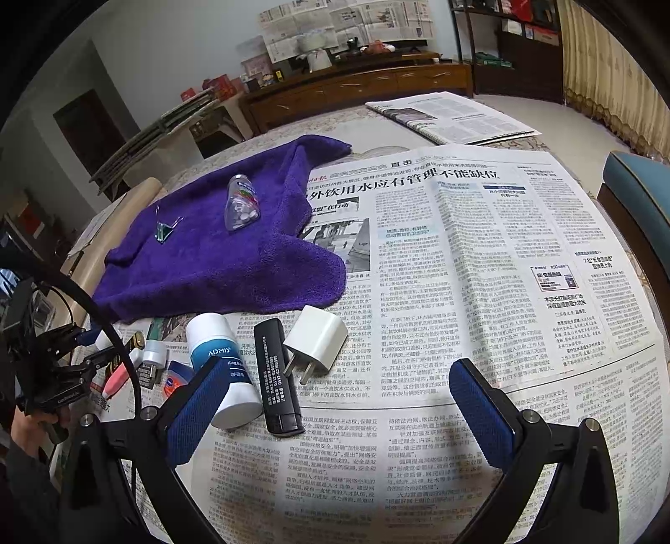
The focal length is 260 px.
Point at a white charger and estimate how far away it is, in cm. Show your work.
Position in the image: (317, 337)
Edges: (288, 334), (335, 358)
Apparent size = √((335 - 288)² + (358 - 334)²) = 53 px
Actual size ≈ 3.1 cm
Depth = focal length × actual size / apparent size = 260 × 3.1 / 53 = 15.2 cm
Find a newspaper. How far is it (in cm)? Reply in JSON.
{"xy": [447, 118], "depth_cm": 31.9}
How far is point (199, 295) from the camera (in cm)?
19.4
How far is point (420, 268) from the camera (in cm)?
18.0
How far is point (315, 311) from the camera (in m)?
0.15
